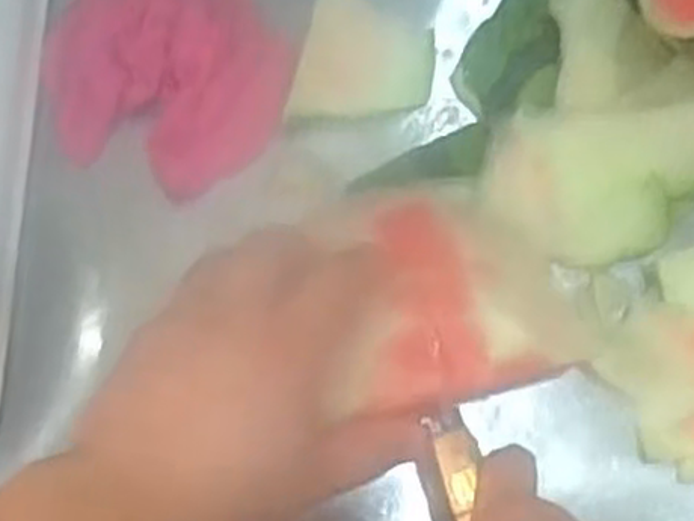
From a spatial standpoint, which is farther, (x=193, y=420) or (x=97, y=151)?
(x=97, y=151)

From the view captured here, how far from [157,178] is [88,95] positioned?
2.36 inches

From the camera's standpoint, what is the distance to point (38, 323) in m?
0.61

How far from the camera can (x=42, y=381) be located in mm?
609

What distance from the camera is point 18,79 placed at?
61.4 cm

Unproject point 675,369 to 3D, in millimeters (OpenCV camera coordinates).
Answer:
(180, 60, 602)

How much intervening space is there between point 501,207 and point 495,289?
0.13 m

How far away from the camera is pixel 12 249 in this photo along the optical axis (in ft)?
1.99

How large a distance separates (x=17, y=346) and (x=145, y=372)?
0.22m

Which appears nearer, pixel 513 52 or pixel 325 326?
pixel 325 326

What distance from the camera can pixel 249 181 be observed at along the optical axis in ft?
2.06

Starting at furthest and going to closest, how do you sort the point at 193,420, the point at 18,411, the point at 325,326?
the point at 18,411 > the point at 325,326 > the point at 193,420

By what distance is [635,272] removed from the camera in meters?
0.61

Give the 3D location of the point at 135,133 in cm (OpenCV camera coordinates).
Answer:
(-12.0, -7.2, 61.9)

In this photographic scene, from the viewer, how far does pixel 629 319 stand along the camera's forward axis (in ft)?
2.00

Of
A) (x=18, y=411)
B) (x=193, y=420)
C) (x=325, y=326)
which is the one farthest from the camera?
(x=18, y=411)

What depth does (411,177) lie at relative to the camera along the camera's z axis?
2.043ft

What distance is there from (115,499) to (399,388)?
140mm

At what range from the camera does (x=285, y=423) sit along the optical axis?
0.42 meters

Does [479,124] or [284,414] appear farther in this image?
[479,124]

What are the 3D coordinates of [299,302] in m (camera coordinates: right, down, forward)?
(-0.020, 0.018, 0.467)

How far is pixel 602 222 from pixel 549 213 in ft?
0.10

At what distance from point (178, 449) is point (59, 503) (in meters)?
0.05
